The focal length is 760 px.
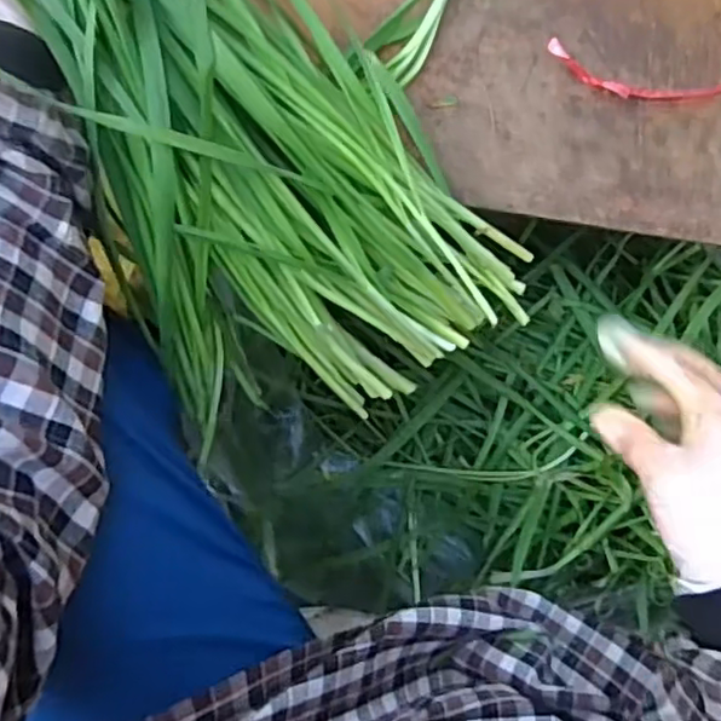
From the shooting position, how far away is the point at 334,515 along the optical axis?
1.888ft

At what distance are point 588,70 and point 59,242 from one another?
0.944 ft

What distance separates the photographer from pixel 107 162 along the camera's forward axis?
366mm

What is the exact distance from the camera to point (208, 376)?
1.391 feet

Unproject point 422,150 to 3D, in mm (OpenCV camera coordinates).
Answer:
(33, -110, 388)

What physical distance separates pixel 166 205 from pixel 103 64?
0.07 metres

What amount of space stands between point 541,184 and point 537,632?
0.896 feet

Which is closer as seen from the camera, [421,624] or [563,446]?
[421,624]

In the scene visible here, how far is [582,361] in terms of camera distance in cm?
53.0

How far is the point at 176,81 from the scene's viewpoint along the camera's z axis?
1.103 ft

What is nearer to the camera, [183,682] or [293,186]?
[293,186]

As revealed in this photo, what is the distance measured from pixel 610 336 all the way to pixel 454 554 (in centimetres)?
21.9

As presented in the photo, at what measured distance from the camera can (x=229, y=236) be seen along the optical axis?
0.38m

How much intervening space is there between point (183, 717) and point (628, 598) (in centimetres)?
32.4

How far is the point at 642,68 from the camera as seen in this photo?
15.96 inches

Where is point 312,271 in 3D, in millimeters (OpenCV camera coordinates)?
(-23, -45, 383)

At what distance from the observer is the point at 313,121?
347 mm

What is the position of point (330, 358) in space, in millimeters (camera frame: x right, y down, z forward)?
(-15, -2, 417)

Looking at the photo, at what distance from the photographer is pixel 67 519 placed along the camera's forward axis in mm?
328

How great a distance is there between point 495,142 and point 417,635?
28.7cm

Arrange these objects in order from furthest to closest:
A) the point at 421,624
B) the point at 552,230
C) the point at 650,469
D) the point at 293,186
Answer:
1. the point at 552,230
2. the point at 421,624
3. the point at 650,469
4. the point at 293,186

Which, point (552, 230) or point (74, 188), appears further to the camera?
point (552, 230)

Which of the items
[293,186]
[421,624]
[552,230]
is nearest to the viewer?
[293,186]
